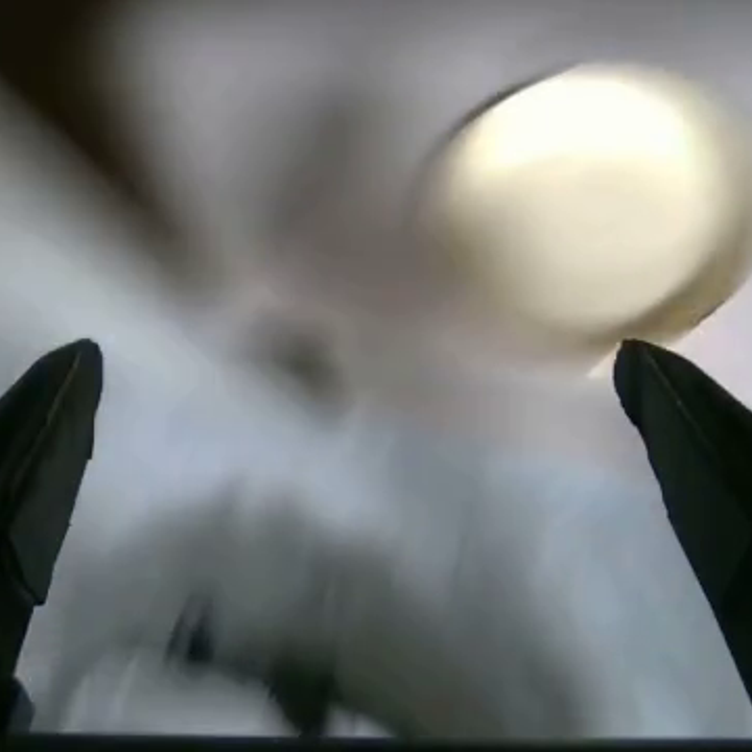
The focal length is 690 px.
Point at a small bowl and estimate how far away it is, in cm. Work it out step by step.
Location: (598, 199)
Edges: (478, 299), (726, 111)
Size in pixels = √((726 - 478)² + (299 - 111)²) = 311 px
Physical size ≈ 15.4 cm
Distance = focal length · physical size / size in pixels = 690 · 15.4 / 311 = 34.2 cm
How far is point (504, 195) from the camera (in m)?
0.362
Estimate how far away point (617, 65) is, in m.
0.354
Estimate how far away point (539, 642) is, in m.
0.665
